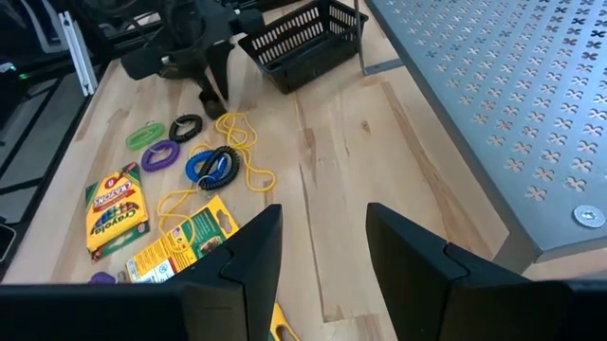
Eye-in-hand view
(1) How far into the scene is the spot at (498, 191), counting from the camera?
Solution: 137 millimetres.
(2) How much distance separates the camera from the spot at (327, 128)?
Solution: 371 millimetres.
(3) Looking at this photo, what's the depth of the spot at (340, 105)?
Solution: 390 millimetres.
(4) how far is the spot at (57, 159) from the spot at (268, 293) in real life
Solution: 535 millimetres.
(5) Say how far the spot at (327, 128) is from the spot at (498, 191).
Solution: 248 millimetres.
